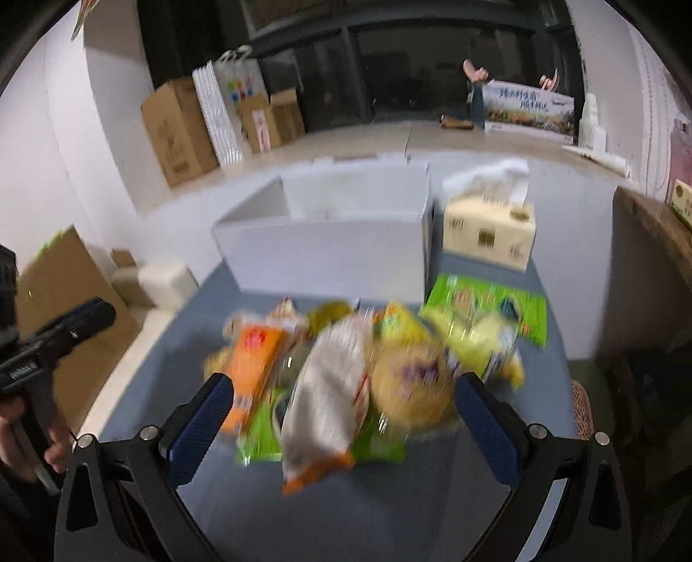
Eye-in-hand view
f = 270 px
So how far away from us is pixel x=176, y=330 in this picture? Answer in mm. 369 mm
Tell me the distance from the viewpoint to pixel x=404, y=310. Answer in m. 0.288 m
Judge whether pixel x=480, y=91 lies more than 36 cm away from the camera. Yes
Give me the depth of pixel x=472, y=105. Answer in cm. 60.2 cm
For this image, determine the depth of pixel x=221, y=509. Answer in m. 0.168 m
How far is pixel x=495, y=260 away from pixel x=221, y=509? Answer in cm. 43.5 cm
